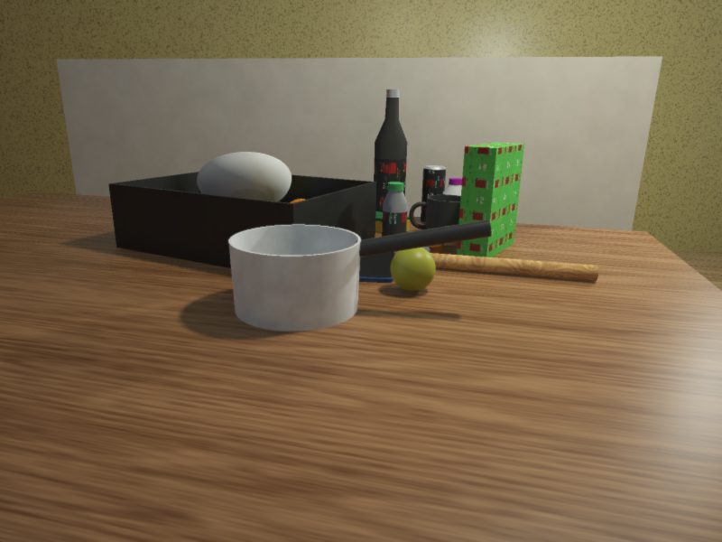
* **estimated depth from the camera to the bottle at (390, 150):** 117 centimeters
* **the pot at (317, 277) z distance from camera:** 61 centimeters
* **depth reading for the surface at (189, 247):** 89 centimeters
